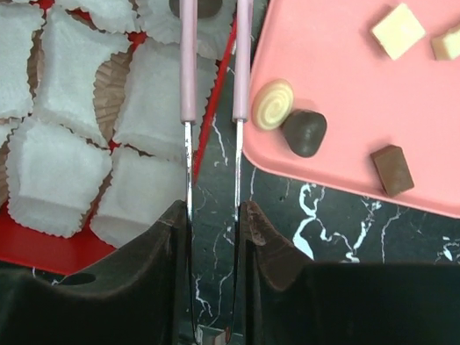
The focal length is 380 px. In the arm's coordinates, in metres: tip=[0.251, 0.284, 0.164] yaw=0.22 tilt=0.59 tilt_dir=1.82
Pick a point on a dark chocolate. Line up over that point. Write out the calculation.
Dark chocolate: at (305, 125)
Spot straight below the gripper: (224, 133)
Offset right in the picture ≈ 0.058 m
Offset up in the picture ≈ 0.011 m
Picture right, in the arm's axes = (cos(yaw), sin(yaw)) = (cos(0.22), sin(0.22)) = (0.976, 0.218)
Picture up, in the arm's axes = (-sin(yaw), cos(yaw)) = (-0.218, 0.976)
Move = offset right × picture right + offset up × picture up = 0.058 × (0.976, 0.218) + 0.011 × (-0.218, 0.976) = (0.054, 0.023) m
Target = tip + move = (0.251, 0.284) + (0.054, 0.023) = (0.305, 0.307) m
Length of the move = √(0.054² + 0.023²) = 0.059 m
Lined up to begin with (within 0.02 m)? 0.059 ≥ 0.02, so no
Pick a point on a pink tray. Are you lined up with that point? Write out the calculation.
Pink tray: at (398, 103)
Spot straight below the gripper: (224, 133)
Offset right in the picture ≈ 0.130 m
Offset up in the picture ≈ 0.023 m
Picture right, in the arm's axes = (cos(yaw), sin(yaw)) = (cos(0.22), sin(0.22)) = (0.976, 0.218)
Picture up, in the arm's axes = (-sin(yaw), cos(yaw)) = (-0.218, 0.976)
Move = offset right × picture right + offset up × picture up = 0.130 × (0.976, 0.218) + 0.023 × (-0.218, 0.976) = (0.122, 0.051) m
Target = tip + move = (0.251, 0.284) + (0.122, 0.051) = (0.373, 0.335) m
Length of the move = √(0.122² + 0.051²) = 0.132 m
Lined up (within 0.02 m)? 0.132 ≥ 0.02, so no
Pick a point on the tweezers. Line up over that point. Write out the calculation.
Tweezers: at (210, 344)
Spot straight below the gripper: (224, 133)
Offset right in the picture ≈ -0.015 m
Offset up in the picture ≈ -0.205 m
Picture right, in the arm's axes = (cos(yaw), sin(yaw)) = (cos(0.22), sin(0.22)) = (0.976, 0.218)
Picture up, in the arm's axes = (-sin(yaw), cos(yaw)) = (-0.218, 0.976)
Move = offset right × picture right + offset up × picture up = -0.015 × (0.976, 0.218) + (-0.205) × (-0.218, 0.976) = (0.030, -0.203) m
Target = tip + move = (0.251, 0.284) + (0.030, -0.203) = (0.281, 0.081) m
Length of the move = √(0.030² + (-0.203)²) = 0.205 m
Lined up to begin with (within 0.02 m)? 0.205 ≥ 0.02, so no
